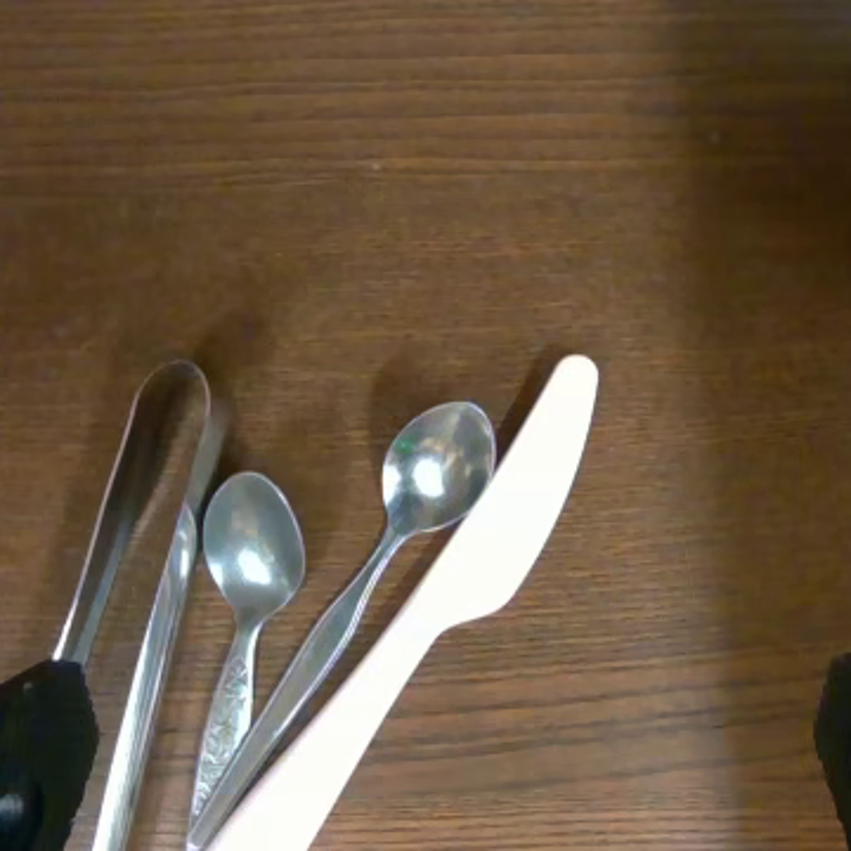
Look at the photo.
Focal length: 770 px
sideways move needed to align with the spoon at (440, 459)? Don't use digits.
left four millimetres
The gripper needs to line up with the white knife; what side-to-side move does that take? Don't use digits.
right five millimetres
